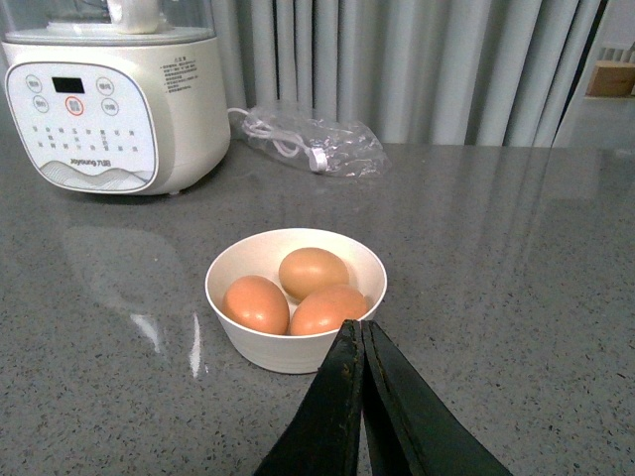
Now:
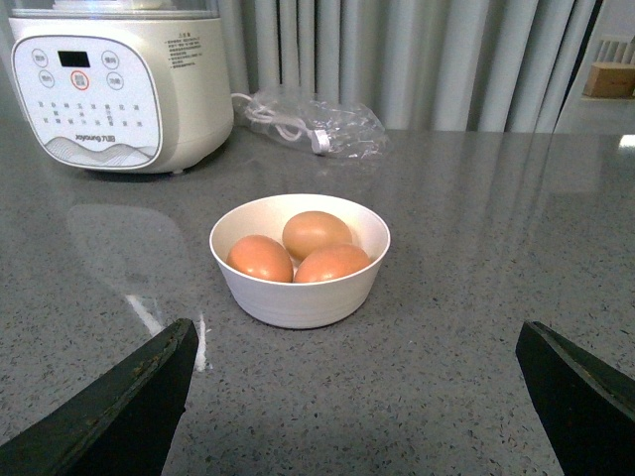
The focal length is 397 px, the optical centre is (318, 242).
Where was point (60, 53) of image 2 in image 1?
[54, 79]
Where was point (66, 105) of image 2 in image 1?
[61, 130]
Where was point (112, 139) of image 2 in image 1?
[107, 163]
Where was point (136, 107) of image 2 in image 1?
[131, 133]
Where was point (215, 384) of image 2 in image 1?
[211, 436]
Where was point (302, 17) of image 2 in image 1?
[299, 31]
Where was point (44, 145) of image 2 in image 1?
[39, 168]
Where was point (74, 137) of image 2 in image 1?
[69, 161]
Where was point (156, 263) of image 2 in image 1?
[152, 297]
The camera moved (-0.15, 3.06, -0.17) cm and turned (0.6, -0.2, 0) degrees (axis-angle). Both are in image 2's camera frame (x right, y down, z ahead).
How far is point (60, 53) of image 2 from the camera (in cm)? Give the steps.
In image 1: (54, 79)
Lens distortion: small
Corrected for the turn = (54, 79) rotated by (-0.6, 0.2, 0) degrees = (57, 84)
Parallax in y = 84 - 53 = 31 px
Pixels from centre = 84 - 242 = -158 px
Depth = (focal length * move down - pixels from centre * move ahead) / parallax = (397 * 3.06 - (-158) * (-0.17)) / 31 = (1214.82 - 26.86) / 31 = 1187.96 / 31 = 38.3 cm
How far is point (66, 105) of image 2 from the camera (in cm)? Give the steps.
In image 1: (61, 130)
Lens distortion: small
Corrected for the turn = (61, 130) rotated by (-0.6, 0.2, 0) degrees = (64, 135)
Parallax in y = 135 - 105 = 30 px
Pixels from centre = 135 - 242 = -107 px
Depth = (focal length * move down - pixels from centre * move ahead) / parallax = (397 * 3.06 - (-107) * (-0.17)) / 30 = (1214.82 - 18.19) / 30 = 1196.63 / 30 = 39.9 cm
